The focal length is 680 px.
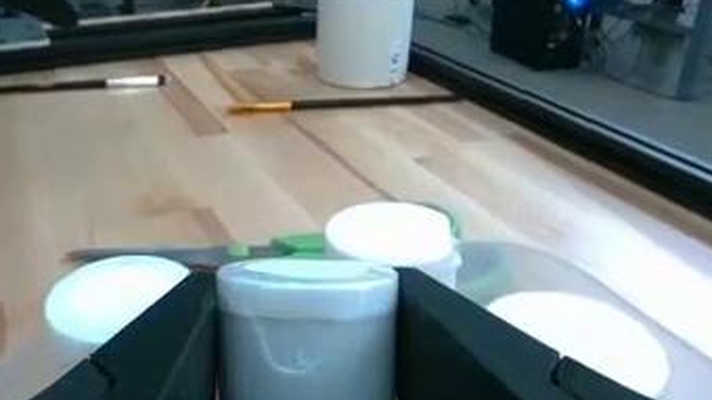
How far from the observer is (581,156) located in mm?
437

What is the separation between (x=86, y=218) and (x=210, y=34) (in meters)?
0.334

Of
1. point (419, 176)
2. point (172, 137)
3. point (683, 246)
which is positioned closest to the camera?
point (683, 246)

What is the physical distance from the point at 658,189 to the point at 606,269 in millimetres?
96

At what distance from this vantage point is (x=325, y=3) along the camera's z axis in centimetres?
52.5

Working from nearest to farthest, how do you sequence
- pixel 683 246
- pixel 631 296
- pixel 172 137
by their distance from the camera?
1. pixel 631 296
2. pixel 683 246
3. pixel 172 137

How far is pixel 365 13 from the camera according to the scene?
51.5 cm

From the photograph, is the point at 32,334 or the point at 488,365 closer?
the point at 488,365

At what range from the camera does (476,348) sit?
8.0 cm

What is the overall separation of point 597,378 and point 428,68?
0.504m

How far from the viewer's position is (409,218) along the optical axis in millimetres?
132

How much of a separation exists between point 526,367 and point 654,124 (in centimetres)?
312.3

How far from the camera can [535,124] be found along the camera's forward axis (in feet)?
1.527

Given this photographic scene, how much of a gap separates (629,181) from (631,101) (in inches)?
117.64

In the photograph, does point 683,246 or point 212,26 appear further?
point 212,26

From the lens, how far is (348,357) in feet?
0.302

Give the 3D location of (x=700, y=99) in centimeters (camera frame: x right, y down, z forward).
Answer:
(149.2, -44.4, 323.3)

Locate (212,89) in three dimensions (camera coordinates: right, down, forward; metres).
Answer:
(-0.113, -0.087, 0.525)

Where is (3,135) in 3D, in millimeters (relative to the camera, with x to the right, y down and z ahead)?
(-237, -44, 428)

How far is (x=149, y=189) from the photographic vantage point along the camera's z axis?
1.216 feet

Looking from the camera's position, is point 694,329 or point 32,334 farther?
point 694,329

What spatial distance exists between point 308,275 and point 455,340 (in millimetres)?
24

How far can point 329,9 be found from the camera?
0.523 meters
